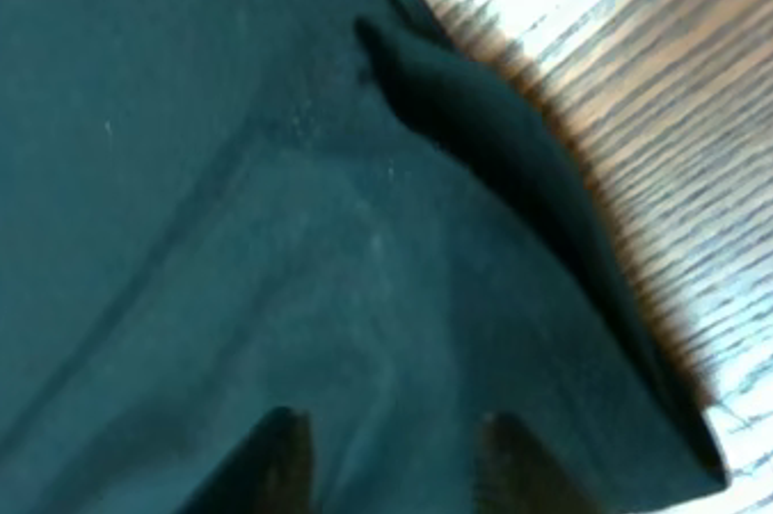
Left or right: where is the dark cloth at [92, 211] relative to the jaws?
Left.
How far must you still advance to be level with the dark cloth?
9.4 cm.
